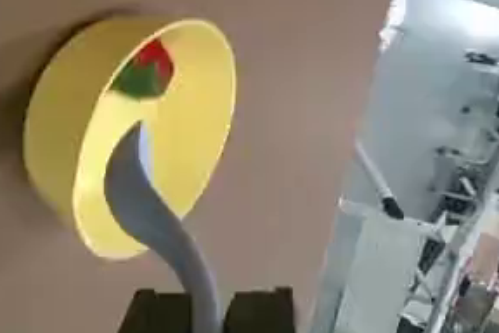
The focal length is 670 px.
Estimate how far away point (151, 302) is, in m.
0.137
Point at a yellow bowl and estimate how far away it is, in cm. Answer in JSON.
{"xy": [75, 122], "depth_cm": 27.0}
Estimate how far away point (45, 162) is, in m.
0.287
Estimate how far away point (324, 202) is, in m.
0.723
